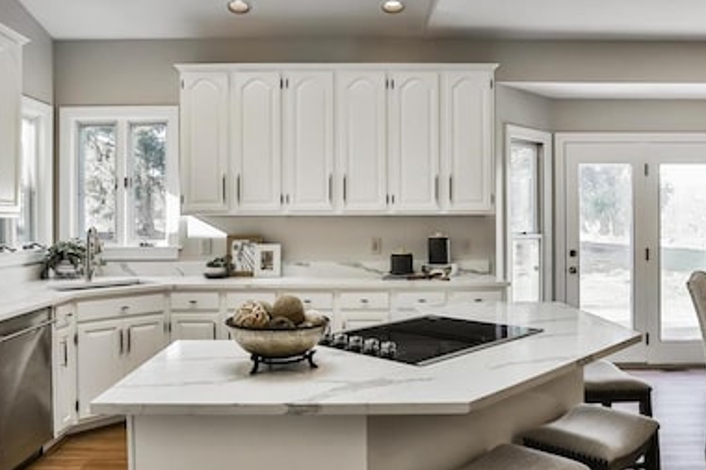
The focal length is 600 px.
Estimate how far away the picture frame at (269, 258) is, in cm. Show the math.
Endpoints: (267, 242), (267, 277)
Physical size ≈ 26.5 cm
Size in the image = 277 − 242 = 35 px
Distance from the camera = focal length × physical size / size in the image = 600 × 26.5 / 35 = 454.3 cm
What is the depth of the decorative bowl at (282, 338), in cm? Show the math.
Endpoints: (229, 333), (324, 331)
Physical size ≈ 27.7 cm
Size in the image = √((324 − 229)² + (333 − 331)²) = 95 px
Distance from the camera = focal length × physical size / size in the image = 600 × 27.7 / 95 = 174.9 cm
